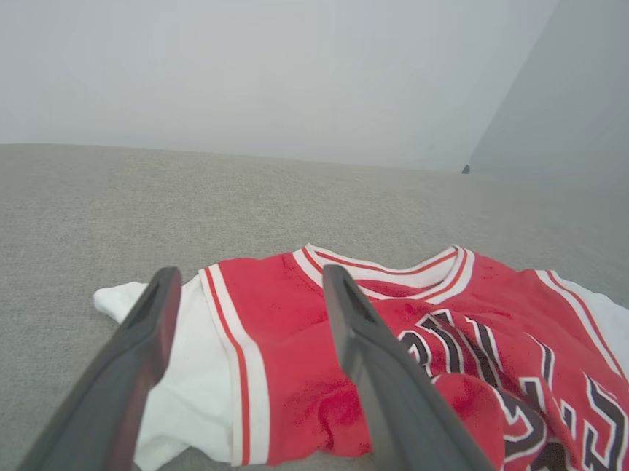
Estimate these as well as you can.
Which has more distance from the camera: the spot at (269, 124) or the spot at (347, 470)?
spot at (269, 124)
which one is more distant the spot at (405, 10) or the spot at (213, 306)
spot at (405, 10)
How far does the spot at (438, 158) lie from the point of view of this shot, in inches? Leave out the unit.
31.1
